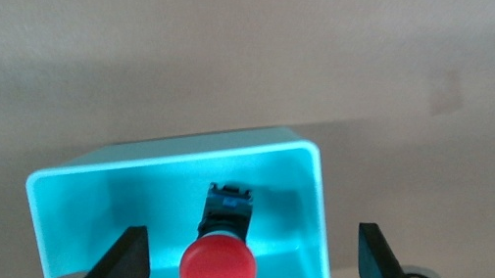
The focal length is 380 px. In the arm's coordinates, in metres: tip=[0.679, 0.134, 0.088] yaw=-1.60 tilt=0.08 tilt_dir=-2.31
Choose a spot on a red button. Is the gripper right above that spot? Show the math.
Red button: pixel (219, 264)
Spot straight below the gripper: (255, 165)
Gap right in the image ≈ -0.018 m
Gap up in the image ≈ -0.024 m
Image right, in the arm's axes = (cos(yaw), sin(yaw)) = (cos(-1.60), sin(-1.60)) = (-0.029, -1.000)
Image up, in the arm's axes = (-sin(yaw), cos(yaw)) = (1.000, -0.029)
Move = gap right × image right + gap up × image up = -0.018 × (-0.029, -1.000) + (-0.024) × (1.000, -0.029) = (-0.023, 0.019) m
Target = tip + move = (0.679, 0.134) + (-0.023, 0.019) = (0.656, 0.153) m
Distance to move = √((-0.023)² + 0.019²) = 0.030 m
Lined up (within 0.02 m)? 0.030 ≥ 0.02, so no
